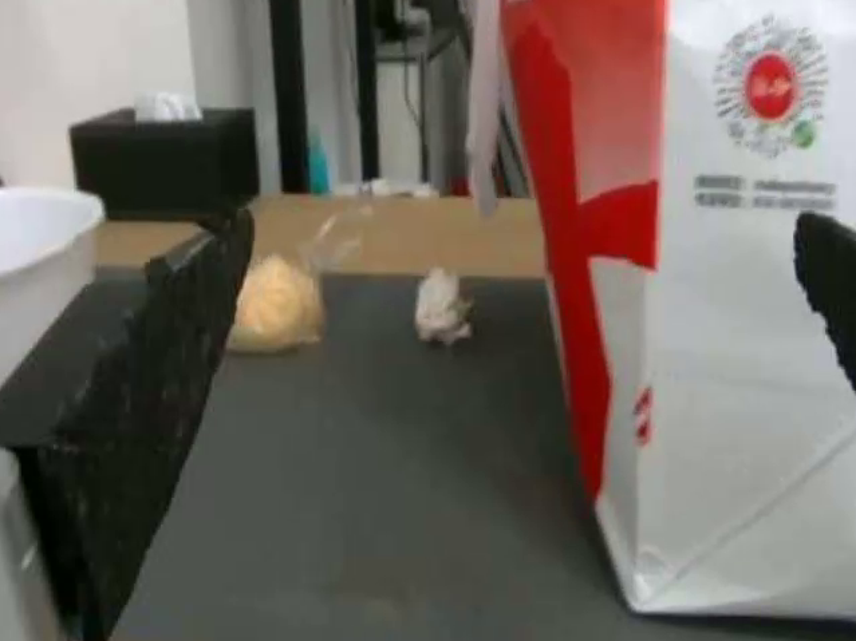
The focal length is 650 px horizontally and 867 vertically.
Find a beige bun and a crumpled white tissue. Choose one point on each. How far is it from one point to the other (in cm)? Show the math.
Beige bun: at (273, 303), depth: about 53.2 cm
Crumpled white tissue: at (444, 307), depth: about 53.9 cm
Offset across the image: about 13.9 cm
Depth offset = 53.9 - 53.2 = 0.7 cm
Straight-line distance = sqrt(offset across the image^2 + depth offset^2) = sqrt(13.9^2 + 0.7^2) = 13.9 cm
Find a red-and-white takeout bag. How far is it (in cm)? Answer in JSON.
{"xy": [820, 192], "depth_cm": 27.3}
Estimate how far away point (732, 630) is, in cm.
31.1
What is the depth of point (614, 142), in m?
0.30
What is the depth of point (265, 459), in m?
0.42
